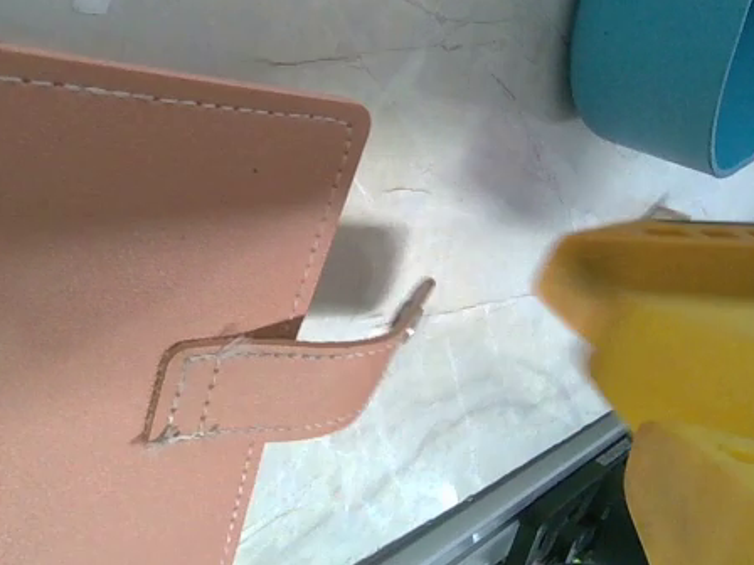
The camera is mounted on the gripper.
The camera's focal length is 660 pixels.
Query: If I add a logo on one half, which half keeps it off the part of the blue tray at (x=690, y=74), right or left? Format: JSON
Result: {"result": "left"}
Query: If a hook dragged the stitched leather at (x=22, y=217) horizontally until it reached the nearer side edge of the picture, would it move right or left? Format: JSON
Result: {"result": "left"}
